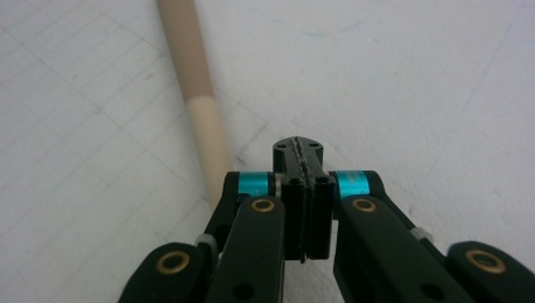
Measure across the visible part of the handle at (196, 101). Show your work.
Real span ≈ 1.5 cm
Opposite edges: (185, 104), (214, 97)
Span in the image = sqrt((214 - 185)^2 + (104 - 97)^2) = 30 px
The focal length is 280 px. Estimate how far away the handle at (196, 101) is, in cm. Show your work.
Distance from the camera = focal length * real span / span in the image = 280 * 1.5 / 30 = 14.0 cm
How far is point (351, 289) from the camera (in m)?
0.063
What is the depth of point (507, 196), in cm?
11.6
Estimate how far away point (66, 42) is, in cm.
16.4
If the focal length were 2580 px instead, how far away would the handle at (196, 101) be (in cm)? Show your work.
Distance from the camera = focal length * real span / span in the image = 2580 * 1.5 / 30 = 129.0 cm
